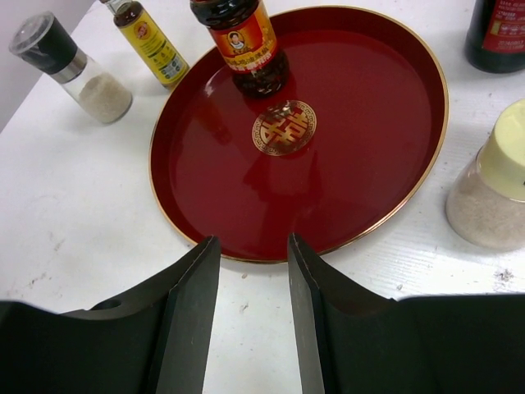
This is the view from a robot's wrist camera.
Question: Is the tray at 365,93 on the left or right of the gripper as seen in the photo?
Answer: right

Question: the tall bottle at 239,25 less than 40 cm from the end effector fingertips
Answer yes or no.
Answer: yes

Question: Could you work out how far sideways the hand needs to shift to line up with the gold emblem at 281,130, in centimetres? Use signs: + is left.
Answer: -2.5

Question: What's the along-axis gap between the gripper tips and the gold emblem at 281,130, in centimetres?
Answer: 19.2

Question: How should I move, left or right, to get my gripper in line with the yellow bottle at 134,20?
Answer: left

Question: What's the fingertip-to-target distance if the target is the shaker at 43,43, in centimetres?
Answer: 35.4

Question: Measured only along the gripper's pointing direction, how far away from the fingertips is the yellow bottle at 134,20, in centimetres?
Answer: 29.0

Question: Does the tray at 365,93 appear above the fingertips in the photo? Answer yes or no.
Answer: yes

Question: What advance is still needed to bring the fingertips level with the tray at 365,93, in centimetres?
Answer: 20.7

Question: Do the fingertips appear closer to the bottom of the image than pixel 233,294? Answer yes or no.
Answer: no

